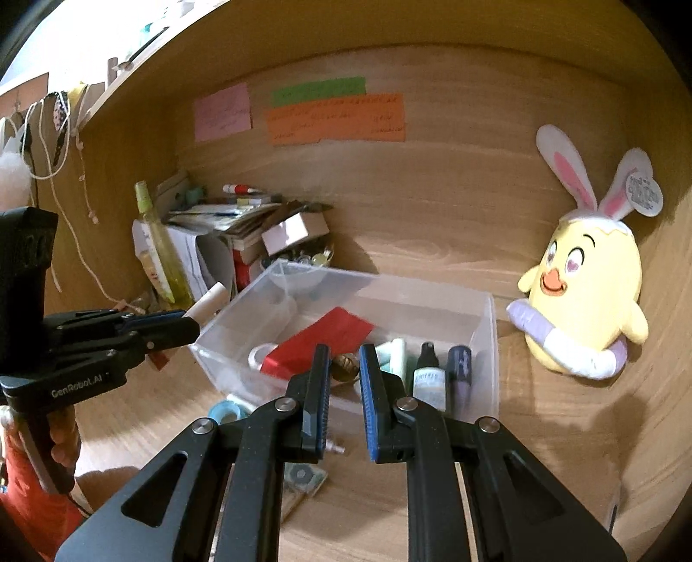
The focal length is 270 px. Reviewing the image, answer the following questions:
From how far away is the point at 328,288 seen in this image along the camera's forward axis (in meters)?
0.323

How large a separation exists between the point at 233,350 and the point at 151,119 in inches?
19.69

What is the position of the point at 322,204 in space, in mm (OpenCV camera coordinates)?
(-27, -116, 361)

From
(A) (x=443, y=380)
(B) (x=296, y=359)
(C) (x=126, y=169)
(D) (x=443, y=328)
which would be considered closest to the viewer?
(A) (x=443, y=380)

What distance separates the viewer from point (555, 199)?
247 mm

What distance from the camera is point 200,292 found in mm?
360

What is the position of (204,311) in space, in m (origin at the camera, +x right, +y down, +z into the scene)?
(-0.097, 0.017, 0.172)

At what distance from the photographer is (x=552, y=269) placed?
0.701ft

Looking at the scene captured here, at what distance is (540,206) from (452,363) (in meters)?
0.234

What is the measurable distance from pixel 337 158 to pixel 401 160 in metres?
0.091

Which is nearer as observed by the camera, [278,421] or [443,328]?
[278,421]

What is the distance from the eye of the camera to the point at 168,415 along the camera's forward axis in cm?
22.7

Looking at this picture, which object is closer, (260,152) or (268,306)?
(268,306)

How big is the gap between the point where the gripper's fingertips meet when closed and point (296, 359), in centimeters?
12.1

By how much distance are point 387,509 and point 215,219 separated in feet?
1.238

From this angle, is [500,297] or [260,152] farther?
[260,152]

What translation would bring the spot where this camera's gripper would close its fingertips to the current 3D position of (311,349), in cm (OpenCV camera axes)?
(-3.1, 2.4, 12.5)

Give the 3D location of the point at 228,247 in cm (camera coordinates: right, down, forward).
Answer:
(-16.2, -5.6, 35.5)

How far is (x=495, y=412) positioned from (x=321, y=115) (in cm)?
38.8

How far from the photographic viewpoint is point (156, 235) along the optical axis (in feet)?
1.037

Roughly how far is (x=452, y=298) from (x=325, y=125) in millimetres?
280

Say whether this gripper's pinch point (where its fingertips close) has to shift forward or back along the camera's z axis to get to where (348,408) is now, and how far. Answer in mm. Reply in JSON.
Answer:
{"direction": "forward", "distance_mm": 34}

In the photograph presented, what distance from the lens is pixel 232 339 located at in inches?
10.28

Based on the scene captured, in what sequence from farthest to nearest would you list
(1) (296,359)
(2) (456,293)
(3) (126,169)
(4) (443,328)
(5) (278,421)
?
(3) (126,169) → (4) (443,328) → (2) (456,293) → (1) (296,359) → (5) (278,421)

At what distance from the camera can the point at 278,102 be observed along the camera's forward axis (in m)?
0.322

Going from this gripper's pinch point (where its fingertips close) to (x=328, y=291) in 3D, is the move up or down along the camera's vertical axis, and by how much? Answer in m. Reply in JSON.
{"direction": "up", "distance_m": 0.031}

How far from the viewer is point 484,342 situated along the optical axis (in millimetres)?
222
